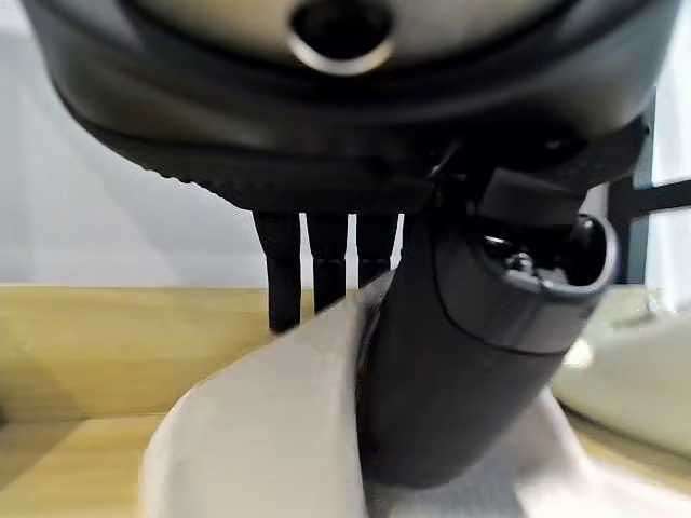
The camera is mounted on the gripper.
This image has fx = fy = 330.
The segment joining the surface at <388, 492> and the surface at <491, 407> has a length of 53 mm.
The camera sees the surface at <186, 420> at a depth of 91 mm.
The photo places the surface at <388, 492> at a depth of 103 mm.
